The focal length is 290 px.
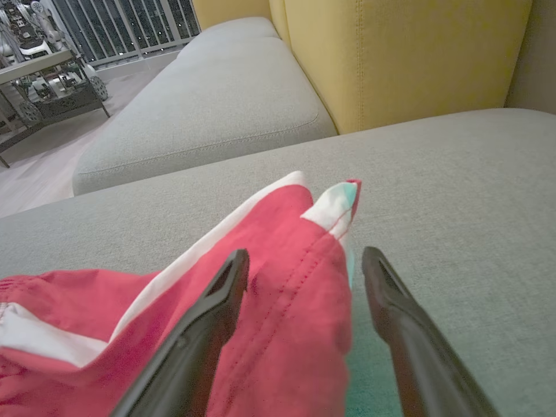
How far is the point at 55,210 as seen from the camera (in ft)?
1.235

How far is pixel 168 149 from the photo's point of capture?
1.811 ft

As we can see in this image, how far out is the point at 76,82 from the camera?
2319 millimetres

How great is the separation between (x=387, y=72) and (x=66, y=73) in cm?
272.0

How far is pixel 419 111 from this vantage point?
46.8cm

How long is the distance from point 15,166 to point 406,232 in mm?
2161

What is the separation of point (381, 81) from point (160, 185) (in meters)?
0.361

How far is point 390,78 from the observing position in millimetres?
437

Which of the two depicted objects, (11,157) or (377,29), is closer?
(377,29)

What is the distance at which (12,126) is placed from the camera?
2.294 metres

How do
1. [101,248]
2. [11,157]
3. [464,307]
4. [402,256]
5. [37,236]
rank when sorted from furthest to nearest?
1. [11,157]
2. [37,236]
3. [101,248]
4. [402,256]
5. [464,307]

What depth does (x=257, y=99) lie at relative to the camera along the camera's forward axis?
61.3cm

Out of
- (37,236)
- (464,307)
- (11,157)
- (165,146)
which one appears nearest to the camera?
(464,307)

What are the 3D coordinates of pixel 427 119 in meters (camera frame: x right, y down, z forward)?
(0.205, -0.122, 0.378)

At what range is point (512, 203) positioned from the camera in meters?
0.225

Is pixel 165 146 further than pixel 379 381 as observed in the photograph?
Yes

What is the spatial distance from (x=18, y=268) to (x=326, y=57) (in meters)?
0.544

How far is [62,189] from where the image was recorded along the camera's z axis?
1.299m

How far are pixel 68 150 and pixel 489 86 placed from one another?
196.8 cm

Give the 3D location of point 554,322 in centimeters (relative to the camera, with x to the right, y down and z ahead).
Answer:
(16.3, 6.8, 15.2)

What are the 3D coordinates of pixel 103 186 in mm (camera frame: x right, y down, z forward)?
(-332, -43, 567)

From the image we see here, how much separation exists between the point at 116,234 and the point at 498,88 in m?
0.590

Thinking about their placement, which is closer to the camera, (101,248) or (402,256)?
(402,256)
